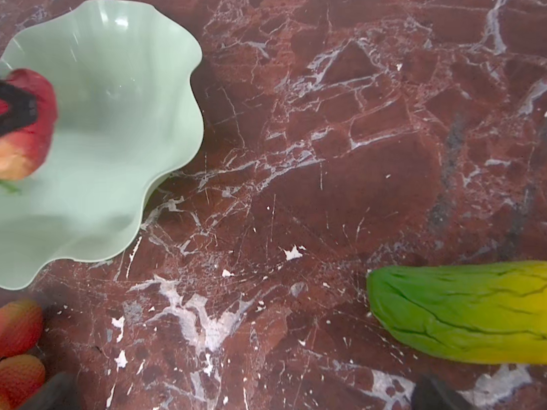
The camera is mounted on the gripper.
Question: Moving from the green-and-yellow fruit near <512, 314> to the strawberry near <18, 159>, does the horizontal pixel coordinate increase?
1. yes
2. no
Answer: 2. no

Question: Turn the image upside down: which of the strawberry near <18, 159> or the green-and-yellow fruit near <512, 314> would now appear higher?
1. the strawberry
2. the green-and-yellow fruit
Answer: 2. the green-and-yellow fruit

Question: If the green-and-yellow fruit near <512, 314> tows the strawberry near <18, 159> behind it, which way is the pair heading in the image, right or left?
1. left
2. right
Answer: 2. right

